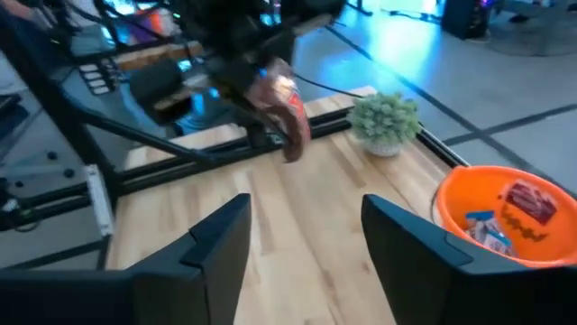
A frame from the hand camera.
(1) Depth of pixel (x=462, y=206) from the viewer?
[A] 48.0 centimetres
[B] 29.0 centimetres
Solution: A
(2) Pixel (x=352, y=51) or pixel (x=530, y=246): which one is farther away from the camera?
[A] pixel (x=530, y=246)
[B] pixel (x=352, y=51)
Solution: B
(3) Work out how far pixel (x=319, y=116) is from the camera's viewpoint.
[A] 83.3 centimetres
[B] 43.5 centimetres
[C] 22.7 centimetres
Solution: A
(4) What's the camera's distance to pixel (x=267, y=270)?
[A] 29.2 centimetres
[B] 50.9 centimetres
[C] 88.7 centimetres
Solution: B
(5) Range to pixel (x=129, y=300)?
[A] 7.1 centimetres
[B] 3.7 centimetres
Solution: B
